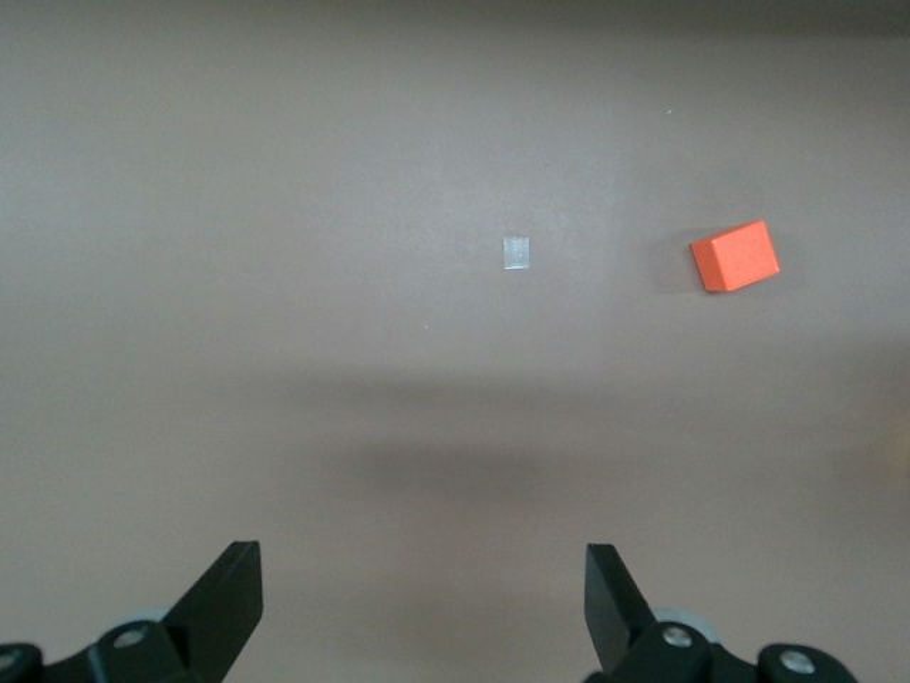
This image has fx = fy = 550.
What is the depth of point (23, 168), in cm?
52.9
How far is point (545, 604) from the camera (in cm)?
56.8
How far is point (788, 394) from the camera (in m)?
0.538
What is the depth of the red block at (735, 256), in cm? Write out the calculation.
True size ≈ 5.1 cm
Opposite edges: (726, 231), (745, 285)
Size in the image = √((745 − 726)² + (285 − 231)²) = 57 px
Distance from the camera = focal length × true size / size in the image = 550 × 5.1 / 57 = 49.2 cm
